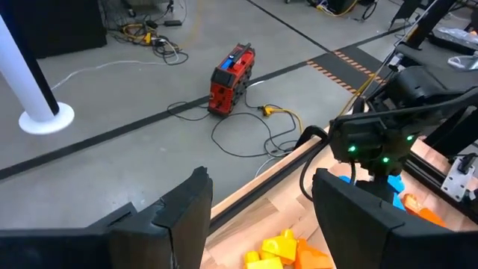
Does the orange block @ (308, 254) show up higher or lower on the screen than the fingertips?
lower
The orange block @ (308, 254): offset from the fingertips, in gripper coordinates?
right 113 mm; down 303 mm; forward 250 mm
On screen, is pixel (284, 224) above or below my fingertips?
below
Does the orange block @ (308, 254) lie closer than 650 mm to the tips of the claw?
yes
